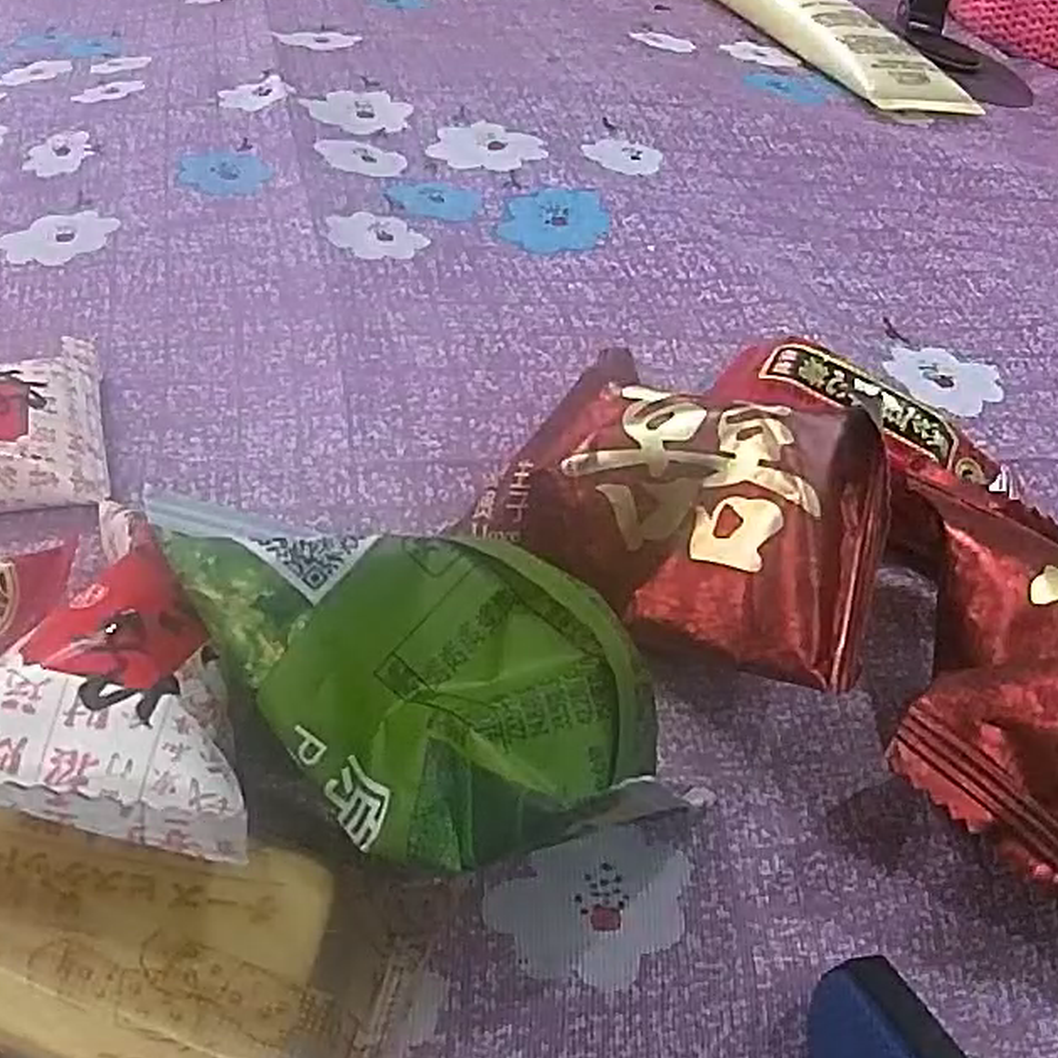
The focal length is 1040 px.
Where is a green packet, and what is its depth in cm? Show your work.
Location: (463, 698)
Endpoints: (382, 858), (423, 537)
Size in the image = sqrt((423 - 382)^2 + (858 - 537)^2) = 324 px
Real size: about 3.3 cm
Distance from the camera = focal length * real size / size in the image = 1040 * 3.3 / 324 = 10.6 cm
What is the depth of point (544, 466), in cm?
13.6
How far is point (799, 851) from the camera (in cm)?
12.4
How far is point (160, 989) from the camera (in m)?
0.098
